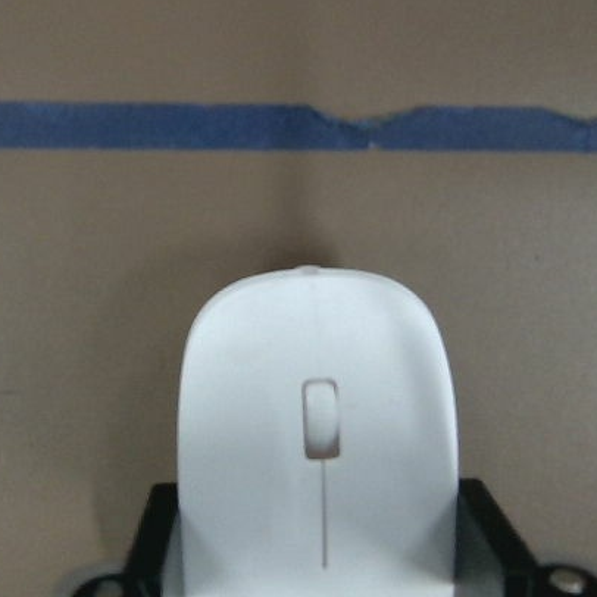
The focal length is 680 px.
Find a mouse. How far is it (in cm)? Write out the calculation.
Location: (318, 424)
Edge pixels: (178, 444), (456, 444)
Apparent span = 456 - 178 = 278 px
Real span: about 6.0 cm
Distance = focal length * real span / apparent span = 680 * 6.0 / 278 = 14.7 cm
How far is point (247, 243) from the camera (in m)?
0.156
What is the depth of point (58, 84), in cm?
14.5
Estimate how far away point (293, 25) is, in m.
0.146
